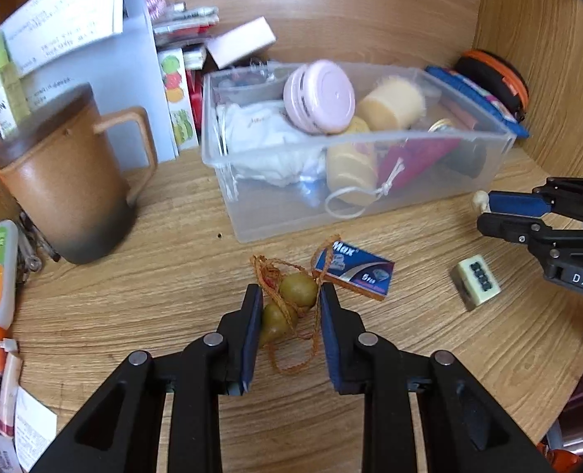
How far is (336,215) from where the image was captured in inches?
6.93

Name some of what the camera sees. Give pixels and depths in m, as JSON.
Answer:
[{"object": "green gourd charm", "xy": [292, 303], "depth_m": 0.114}]

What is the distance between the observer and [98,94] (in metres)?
0.15

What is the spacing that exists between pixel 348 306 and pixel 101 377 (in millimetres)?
162

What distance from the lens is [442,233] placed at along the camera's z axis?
0.18 meters

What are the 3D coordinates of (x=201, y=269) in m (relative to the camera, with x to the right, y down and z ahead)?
(-0.059, 0.022, 0.158)

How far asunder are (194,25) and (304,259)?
222 millimetres

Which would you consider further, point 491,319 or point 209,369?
point 491,319

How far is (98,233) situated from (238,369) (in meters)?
0.14

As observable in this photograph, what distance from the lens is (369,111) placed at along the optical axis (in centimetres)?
21.5

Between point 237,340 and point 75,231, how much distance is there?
14.0 cm

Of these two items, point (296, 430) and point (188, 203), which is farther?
point (188, 203)

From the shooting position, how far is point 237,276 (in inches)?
6.12

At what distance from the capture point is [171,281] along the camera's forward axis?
0.15 m

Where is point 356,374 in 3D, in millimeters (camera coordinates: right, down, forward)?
(20, 42, 68)

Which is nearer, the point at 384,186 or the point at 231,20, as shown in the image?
the point at 384,186

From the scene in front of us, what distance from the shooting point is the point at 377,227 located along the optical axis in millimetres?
182

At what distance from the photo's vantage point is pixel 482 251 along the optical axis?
0.17 m
